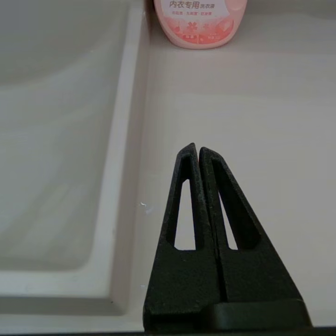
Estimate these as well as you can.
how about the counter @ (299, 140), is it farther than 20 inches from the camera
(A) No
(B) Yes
(A) No
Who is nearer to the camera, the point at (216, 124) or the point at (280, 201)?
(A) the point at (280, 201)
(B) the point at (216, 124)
(A) the point at (280, 201)
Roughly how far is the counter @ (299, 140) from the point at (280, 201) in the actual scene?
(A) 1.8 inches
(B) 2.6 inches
(B) 2.6 inches
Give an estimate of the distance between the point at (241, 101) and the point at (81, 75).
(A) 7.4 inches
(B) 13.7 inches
(A) 7.4 inches
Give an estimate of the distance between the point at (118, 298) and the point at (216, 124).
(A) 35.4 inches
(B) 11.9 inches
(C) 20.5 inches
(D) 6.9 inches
(D) 6.9 inches
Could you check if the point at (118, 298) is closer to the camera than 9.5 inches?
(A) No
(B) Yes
(B) Yes
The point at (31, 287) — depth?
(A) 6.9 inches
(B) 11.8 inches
(A) 6.9 inches
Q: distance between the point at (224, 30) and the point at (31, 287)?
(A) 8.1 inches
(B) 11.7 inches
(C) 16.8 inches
(B) 11.7 inches
